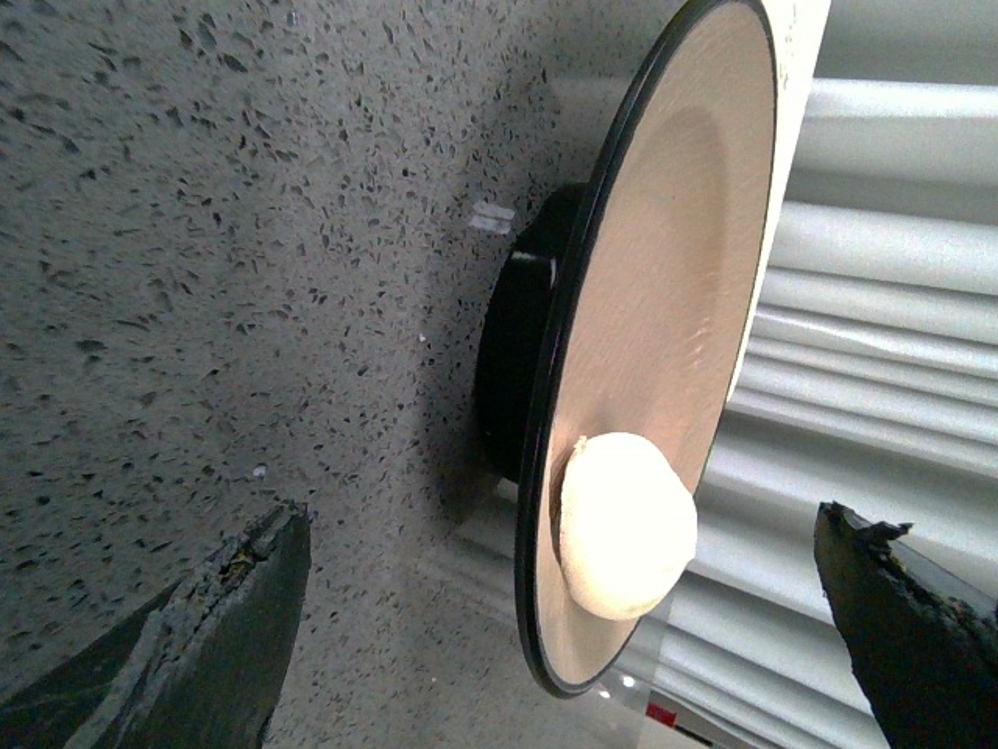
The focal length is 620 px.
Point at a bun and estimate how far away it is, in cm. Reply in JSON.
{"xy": [627, 523], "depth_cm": 17.6}
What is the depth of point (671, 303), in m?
0.262
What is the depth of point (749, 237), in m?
0.270
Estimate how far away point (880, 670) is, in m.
0.085
